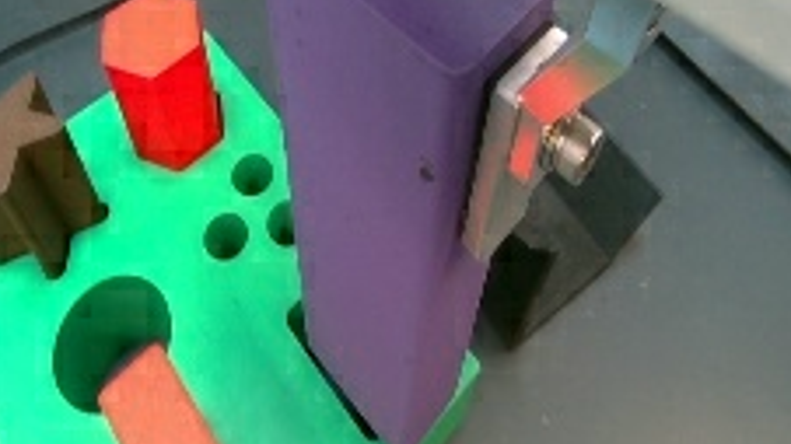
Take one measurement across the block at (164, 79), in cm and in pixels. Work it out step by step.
Physical size ≈ 4.6 cm
Opposite edges: (112, 91), (208, 70)
Size in pixels = √((208 - 112)² + (91 - 70)²) = 98 px
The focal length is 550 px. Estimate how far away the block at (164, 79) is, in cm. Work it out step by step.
Distance = focal length × physical size / size in pixels = 550 × 4.6 / 98 = 25.8 cm
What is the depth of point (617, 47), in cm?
9.3
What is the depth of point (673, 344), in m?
0.306
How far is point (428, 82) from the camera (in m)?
0.106
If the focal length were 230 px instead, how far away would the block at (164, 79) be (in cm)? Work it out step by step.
Distance = focal length × physical size / size in pixels = 230 × 4.6 / 98 = 10.8 cm
